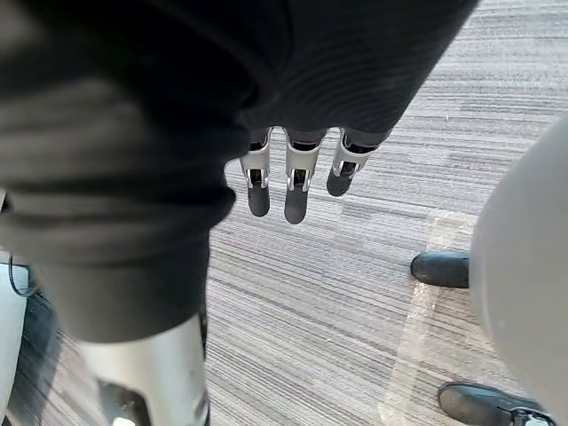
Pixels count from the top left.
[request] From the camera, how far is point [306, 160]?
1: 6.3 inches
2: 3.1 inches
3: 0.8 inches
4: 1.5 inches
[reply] 1: 6.3 inches
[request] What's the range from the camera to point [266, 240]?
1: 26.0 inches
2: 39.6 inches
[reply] 1: 26.0 inches
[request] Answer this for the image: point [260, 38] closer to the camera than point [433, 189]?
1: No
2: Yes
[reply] 2: Yes
